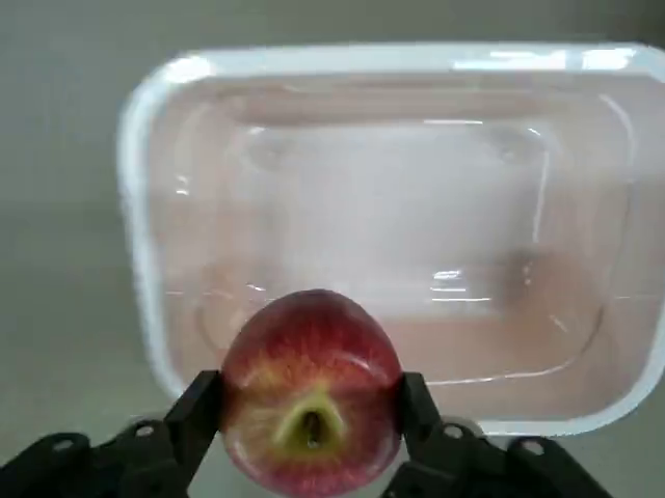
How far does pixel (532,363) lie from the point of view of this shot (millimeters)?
321 mm
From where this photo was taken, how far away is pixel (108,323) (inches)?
17 in
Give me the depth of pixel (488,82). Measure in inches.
9 in
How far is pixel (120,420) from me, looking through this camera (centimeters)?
46 cm
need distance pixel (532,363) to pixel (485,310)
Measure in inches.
3 in
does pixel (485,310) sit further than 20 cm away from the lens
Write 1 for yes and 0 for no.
1
